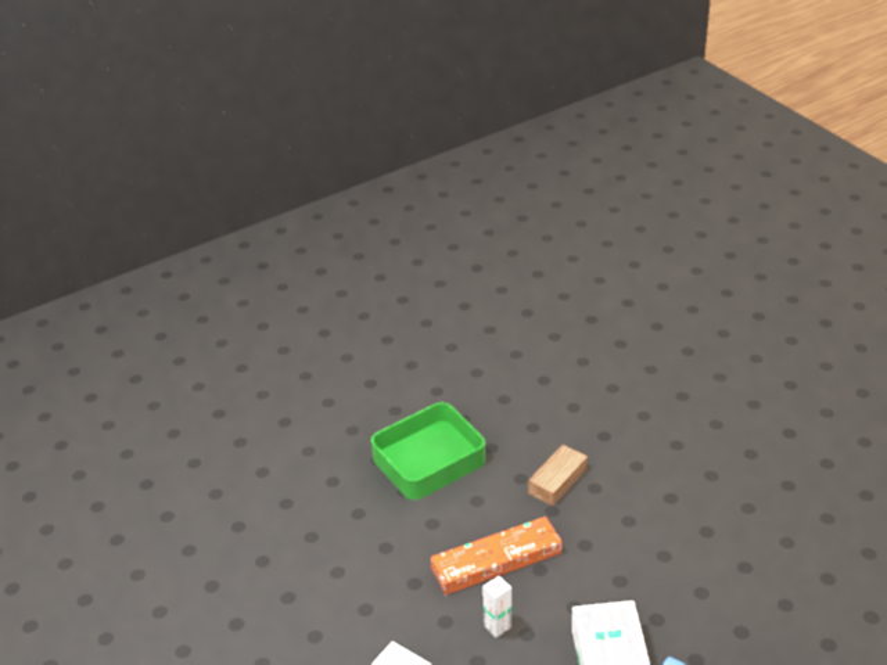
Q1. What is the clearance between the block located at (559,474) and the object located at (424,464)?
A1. 5 cm.

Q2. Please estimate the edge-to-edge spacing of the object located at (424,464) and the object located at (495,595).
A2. 15 cm.

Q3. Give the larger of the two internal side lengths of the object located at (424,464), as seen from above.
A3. 8 cm.

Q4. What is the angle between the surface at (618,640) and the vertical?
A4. 90°.

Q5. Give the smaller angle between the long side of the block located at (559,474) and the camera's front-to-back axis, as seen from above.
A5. 40°.

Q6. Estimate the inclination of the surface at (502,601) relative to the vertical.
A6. 1°.

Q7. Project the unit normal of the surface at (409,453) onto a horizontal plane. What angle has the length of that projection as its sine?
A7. 0°.

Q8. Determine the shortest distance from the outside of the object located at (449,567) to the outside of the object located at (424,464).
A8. 8 cm.

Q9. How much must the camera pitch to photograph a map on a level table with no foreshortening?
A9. 50°.

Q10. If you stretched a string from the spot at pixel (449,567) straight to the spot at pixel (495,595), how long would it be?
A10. 8 cm.

